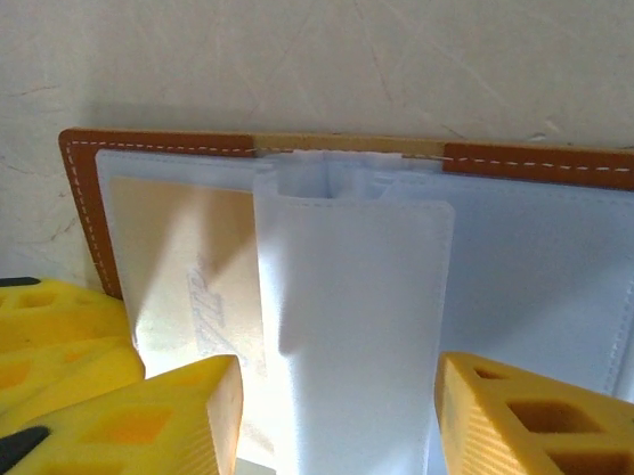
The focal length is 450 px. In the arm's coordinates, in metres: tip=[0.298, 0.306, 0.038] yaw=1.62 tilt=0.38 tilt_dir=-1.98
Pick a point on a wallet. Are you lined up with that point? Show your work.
Wallet: pixel (333, 260)
Where the gripper would land: (342, 368)
Error right in the image ~ -0.001 m
Error up in the image ~ 0.025 m
Image right, in the arm's axes = (cos(yaw), sin(yaw)) = (cos(1.62), sin(1.62)) = (-0.049, 0.999)
Image up, in the arm's axes = (-sin(yaw), cos(yaw)) = (-0.999, -0.049)
Move = error right * image right + error up * image up = -0.001 * (-0.049, 0.999) + 0.025 * (-0.999, -0.049) = (-0.025, -0.002) m
Goal = tip + move = (0.298, 0.306) + (-0.025, -0.002) = (0.273, 0.304) m
Distance to move = sqrt((-0.025)**2 + (-0.002)**2) = 0.025 m
Lined up (within 0.02 m)? 0.025 >= 0.02, so no
